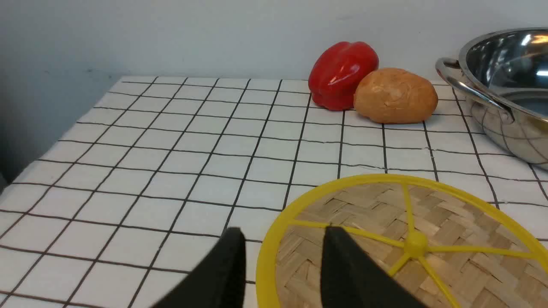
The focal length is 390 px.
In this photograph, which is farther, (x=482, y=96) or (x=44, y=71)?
(x=44, y=71)

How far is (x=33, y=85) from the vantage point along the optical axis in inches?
26.16

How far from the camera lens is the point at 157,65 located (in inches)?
24.03

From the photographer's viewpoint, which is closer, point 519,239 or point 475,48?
point 519,239

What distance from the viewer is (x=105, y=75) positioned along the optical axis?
634 mm

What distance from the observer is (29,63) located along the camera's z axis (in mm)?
638

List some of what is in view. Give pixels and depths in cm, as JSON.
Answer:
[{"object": "lid", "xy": [407, 231], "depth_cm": 28.9}]

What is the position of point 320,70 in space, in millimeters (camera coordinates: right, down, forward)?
(57, -114, 497)

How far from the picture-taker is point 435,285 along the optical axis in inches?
9.91

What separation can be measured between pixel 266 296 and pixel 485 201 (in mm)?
230

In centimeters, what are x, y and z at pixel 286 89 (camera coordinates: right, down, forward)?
(1.5, -10.1, 56.3)

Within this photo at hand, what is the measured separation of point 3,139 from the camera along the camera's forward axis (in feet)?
2.475

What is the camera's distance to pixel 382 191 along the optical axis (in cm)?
34.1

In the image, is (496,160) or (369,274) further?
(496,160)

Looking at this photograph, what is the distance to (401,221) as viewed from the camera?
299mm

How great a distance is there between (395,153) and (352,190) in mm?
109

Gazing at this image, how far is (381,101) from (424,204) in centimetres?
16.5

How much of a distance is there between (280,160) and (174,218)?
5.17 inches
